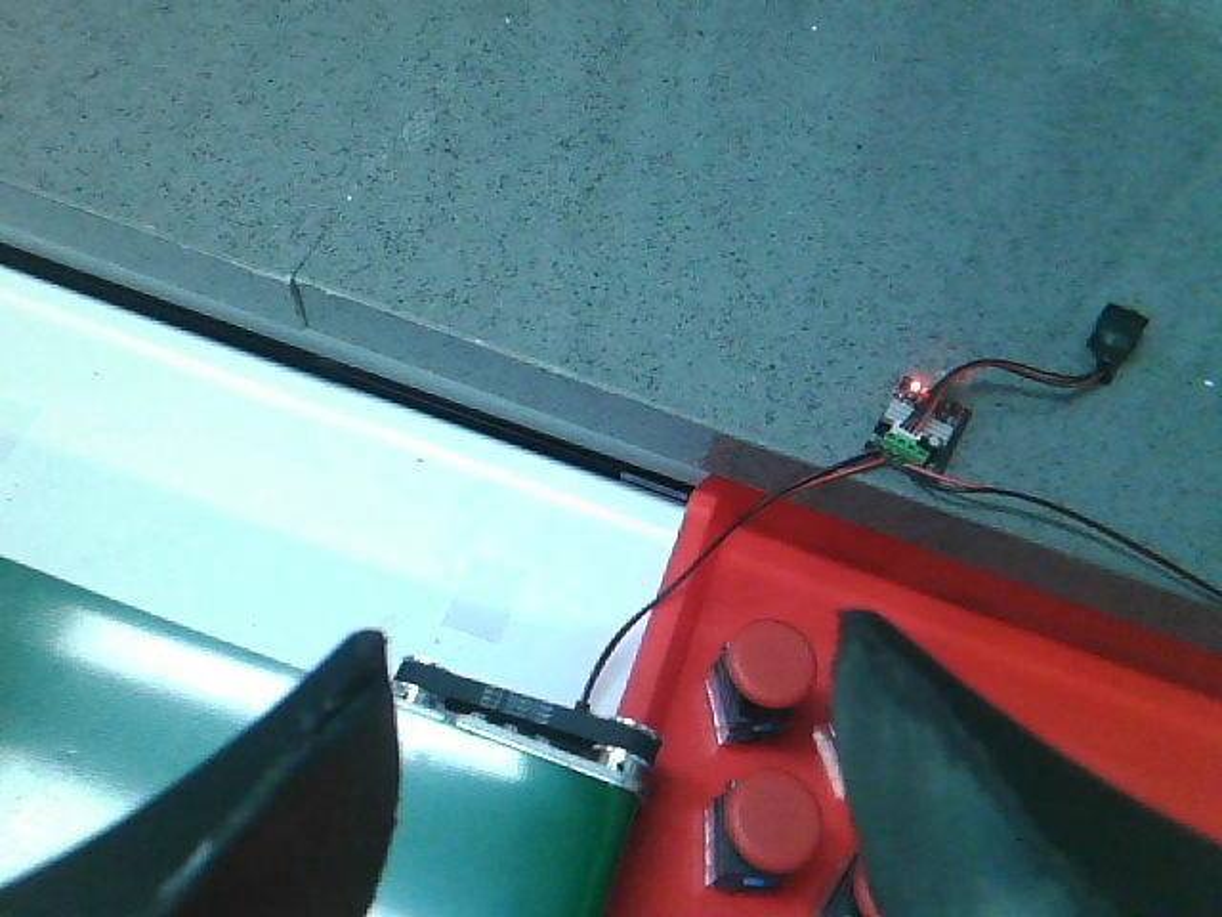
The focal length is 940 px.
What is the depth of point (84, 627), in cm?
38.1
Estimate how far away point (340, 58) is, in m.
0.538
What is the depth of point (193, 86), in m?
0.514
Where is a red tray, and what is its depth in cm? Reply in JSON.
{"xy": [1121, 696], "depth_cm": 47.9}
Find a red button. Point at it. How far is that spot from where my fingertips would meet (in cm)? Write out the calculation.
Where the fingertips would meet: at (628, 694), depth ≈ 11.7 cm
Red button: at (770, 658), depth ≈ 39.2 cm
Forward = object depth − fingertip depth = 39.2 − 11.7 = 27.5 cm
Right of the fingertips ≈ 6.6 cm
Down from the fingertips ≈ 6.0 cm
Distance = √(forward² + right² + down²) = √(27.5² + 6.6² + 6.0²) = 28.9 cm
